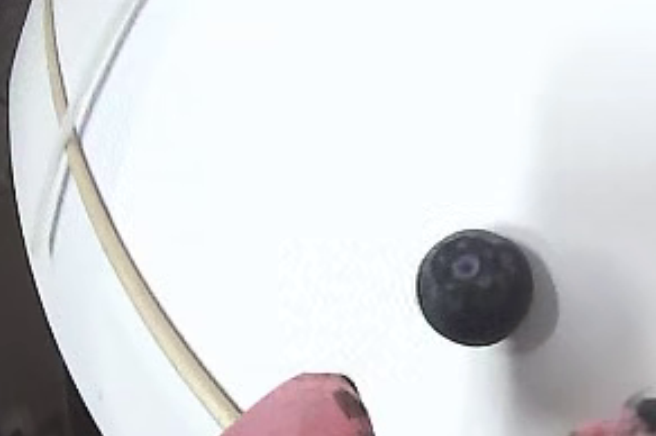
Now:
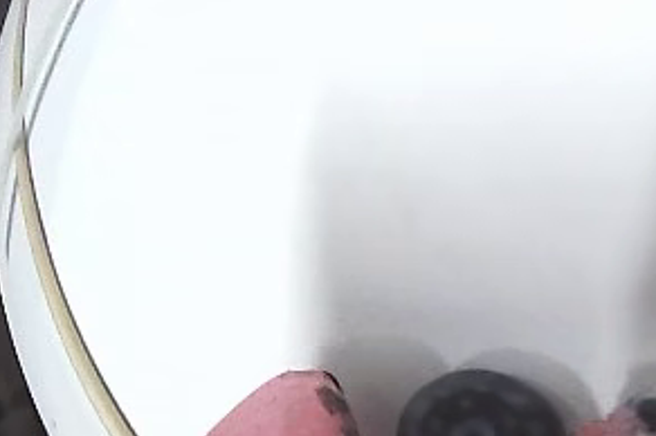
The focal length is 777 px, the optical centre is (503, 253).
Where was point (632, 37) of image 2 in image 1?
[513, 82]
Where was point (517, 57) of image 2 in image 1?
[420, 106]
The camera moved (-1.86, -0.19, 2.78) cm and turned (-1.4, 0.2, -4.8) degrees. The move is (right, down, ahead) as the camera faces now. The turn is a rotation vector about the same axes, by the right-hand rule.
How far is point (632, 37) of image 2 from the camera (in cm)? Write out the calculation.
In image 1: (513, 82)
Lens distortion: small
With the camera's turn undone = (513, 82) rotated by (1.4, -0.2, 4.8) degrees = (525, 63)
Disparity in x = 525 - 632 = -107 px
Pixels from centre = 525 - 503 = 22 px
Depth = (focal length * move right - pixels from centre * move ahead) / disparity = (777 * (-1.86) - 22 * 2.78) / (-107) = (-1445.22 - 61.16) / (-107) = -1506.38 / (-107) = 14.1 cm
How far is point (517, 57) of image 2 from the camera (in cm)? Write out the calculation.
In image 1: (420, 106)
Lens distortion: small
With the camera's turn undone = (420, 106) rotated by (1.4, -0.2, 4.8) degrees = (430, 80)
Disparity in x = 430 - 517 = -87 px
Pixels from centre = 430 - 503 = -73 px
Depth = (focal length * move right - pixels from centre * move ahead) / disparity = (777 * (-1.86) - (-73) * 2.78) / (-87) = (-1445.22 - (-202.94)) / (-87) = -1242.28 / (-87) = 14.3 cm
